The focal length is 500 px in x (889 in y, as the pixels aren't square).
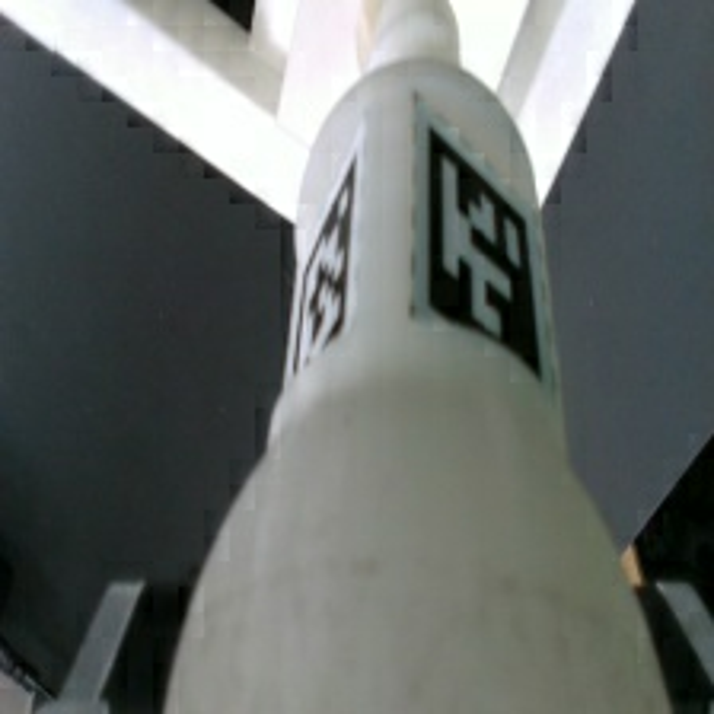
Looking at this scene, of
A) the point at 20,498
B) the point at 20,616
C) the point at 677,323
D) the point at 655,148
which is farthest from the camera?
the point at 20,616

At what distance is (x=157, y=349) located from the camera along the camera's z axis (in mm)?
257

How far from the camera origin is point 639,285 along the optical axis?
23.8cm

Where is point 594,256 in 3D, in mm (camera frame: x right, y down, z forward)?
(107, -25, 233)

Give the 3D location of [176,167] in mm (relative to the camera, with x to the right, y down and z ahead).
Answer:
(-81, -45, 221)

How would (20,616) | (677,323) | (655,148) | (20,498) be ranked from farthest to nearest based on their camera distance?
(20,616) → (20,498) → (677,323) → (655,148)

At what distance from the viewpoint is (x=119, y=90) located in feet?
0.578

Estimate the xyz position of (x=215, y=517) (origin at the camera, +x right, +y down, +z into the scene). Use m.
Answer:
(-0.088, 0.056, 0.303)

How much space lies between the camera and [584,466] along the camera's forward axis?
0.281 metres

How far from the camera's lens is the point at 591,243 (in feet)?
0.756

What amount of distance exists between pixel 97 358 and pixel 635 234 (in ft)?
0.866

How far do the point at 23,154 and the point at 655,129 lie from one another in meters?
0.270

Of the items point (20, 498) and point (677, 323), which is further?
point (20, 498)

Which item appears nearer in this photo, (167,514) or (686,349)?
(686,349)

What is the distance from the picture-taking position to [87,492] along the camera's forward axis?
297mm

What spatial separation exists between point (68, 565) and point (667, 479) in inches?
14.29

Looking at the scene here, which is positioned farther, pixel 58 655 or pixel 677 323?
pixel 58 655

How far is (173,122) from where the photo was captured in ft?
0.592

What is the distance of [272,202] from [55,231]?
0.116 metres

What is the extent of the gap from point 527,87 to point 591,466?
6.08 inches

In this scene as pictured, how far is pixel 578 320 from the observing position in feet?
0.806

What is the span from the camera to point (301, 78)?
0.156 metres

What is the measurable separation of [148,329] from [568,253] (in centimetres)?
20.4
